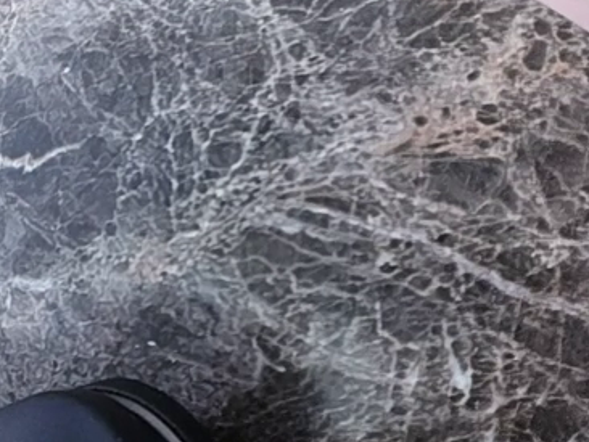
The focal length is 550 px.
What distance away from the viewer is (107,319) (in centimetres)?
12.0

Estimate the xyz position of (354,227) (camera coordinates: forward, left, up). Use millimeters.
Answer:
(99, -11, -1)

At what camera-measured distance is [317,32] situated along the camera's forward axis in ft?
0.342

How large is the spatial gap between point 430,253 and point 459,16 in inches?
1.71

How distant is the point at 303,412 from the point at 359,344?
0.057 feet

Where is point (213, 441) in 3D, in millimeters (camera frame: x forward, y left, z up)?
(97, 15, -41)

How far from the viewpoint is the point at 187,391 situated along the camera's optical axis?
110 millimetres

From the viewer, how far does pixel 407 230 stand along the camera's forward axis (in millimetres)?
95

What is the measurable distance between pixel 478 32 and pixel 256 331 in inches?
2.75

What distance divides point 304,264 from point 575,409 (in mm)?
55

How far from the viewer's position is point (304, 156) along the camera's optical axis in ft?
0.340

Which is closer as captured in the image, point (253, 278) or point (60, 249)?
point (253, 278)

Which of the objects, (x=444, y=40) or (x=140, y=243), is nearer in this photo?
(x=444, y=40)

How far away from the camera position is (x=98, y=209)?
0.123 metres

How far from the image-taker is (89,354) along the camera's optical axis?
0.122 m

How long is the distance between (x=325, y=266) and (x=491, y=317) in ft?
0.102

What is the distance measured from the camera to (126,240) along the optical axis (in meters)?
0.119

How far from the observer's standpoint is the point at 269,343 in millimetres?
104

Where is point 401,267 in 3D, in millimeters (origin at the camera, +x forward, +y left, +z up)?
(95, -19, -8)

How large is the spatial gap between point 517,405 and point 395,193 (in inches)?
1.68

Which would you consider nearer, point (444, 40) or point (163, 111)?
point (444, 40)
